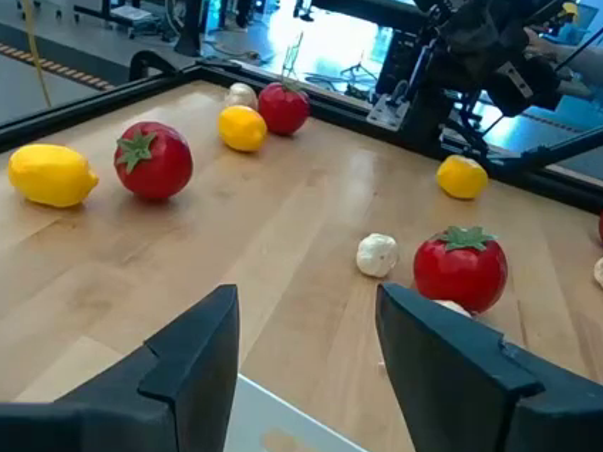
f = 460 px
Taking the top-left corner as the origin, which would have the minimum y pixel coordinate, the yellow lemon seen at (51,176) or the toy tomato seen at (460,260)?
the yellow lemon
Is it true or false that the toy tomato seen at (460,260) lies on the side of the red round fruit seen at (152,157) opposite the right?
false
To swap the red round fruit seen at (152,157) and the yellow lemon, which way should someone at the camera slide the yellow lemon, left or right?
right
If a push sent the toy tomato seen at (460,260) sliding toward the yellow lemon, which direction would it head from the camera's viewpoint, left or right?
left
